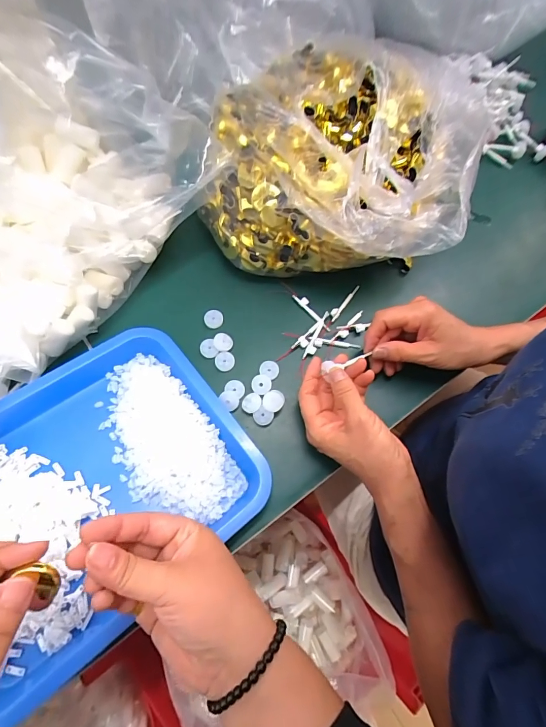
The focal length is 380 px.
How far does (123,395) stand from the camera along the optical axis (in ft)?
1.264

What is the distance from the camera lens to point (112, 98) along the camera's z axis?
35.9cm

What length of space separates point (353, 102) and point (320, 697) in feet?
1.710

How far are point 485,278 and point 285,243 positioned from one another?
0.359 m

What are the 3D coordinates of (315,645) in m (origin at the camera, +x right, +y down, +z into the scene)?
(0.067, 0.442, 0.599)

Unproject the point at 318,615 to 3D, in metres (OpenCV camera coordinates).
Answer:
(0.073, 0.402, 0.609)

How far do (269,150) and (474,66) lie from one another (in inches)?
15.83

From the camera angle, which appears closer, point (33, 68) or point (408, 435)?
point (33, 68)

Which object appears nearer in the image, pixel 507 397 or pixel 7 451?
pixel 507 397

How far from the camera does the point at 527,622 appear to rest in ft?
0.612

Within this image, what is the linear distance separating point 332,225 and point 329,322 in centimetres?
11.6

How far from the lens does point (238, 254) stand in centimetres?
43.0

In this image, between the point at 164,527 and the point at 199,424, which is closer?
the point at 164,527

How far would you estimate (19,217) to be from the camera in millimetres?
383

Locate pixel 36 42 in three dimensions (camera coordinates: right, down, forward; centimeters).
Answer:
(-21.0, -28.6, 34.0)

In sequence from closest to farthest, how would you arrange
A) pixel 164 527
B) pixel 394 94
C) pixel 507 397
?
pixel 164 527
pixel 507 397
pixel 394 94

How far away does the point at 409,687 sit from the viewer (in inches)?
21.62

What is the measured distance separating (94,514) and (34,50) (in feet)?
1.384

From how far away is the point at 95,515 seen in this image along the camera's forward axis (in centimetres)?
33.7

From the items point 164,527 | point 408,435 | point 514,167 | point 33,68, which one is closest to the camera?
point 164,527

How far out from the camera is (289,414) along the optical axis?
1.305 ft

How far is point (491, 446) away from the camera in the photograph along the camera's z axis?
0.261 m

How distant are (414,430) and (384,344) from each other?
15.6cm
